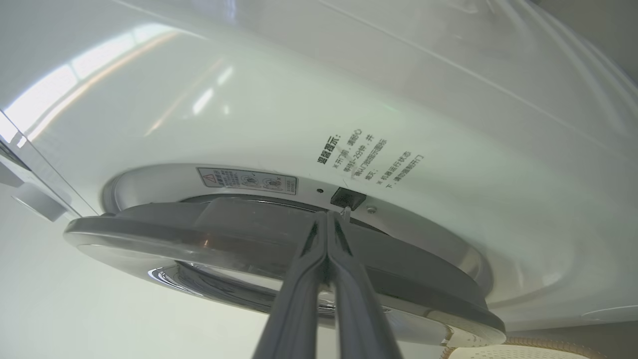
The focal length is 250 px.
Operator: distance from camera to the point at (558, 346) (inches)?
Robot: 11.0
